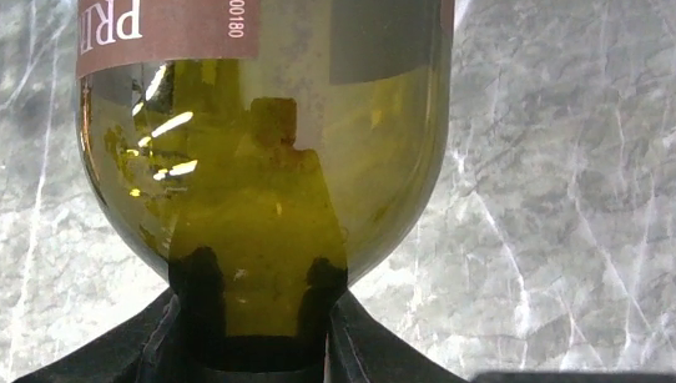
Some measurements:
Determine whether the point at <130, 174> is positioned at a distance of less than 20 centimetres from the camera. Yep.
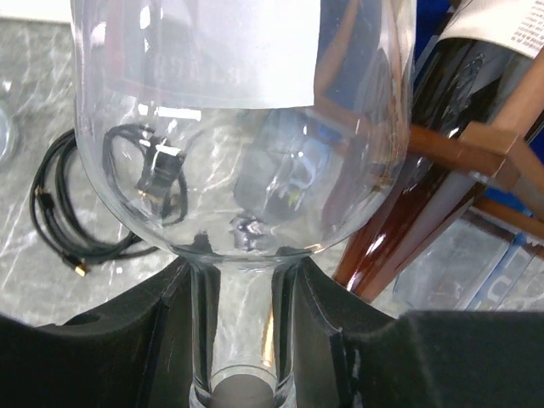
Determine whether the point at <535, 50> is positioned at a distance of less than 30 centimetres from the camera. Yep.
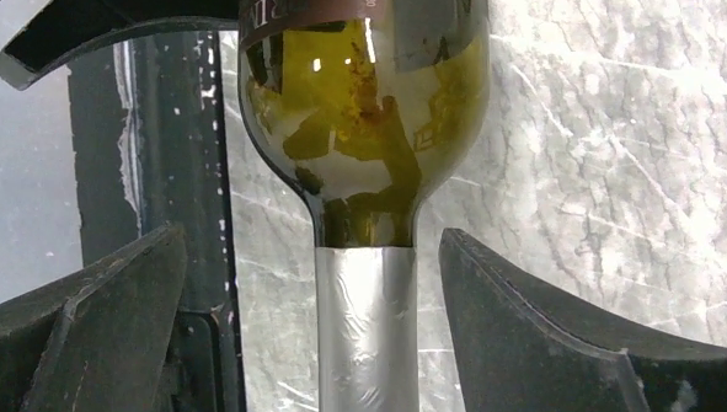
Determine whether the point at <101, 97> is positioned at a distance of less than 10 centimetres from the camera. Nope.
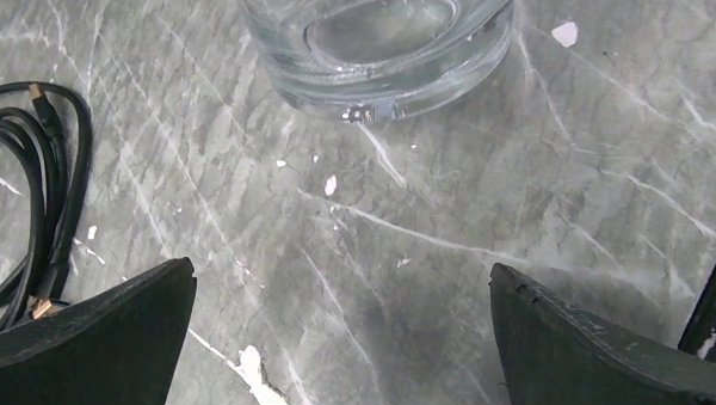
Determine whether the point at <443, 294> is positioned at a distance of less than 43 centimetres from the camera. Yep.
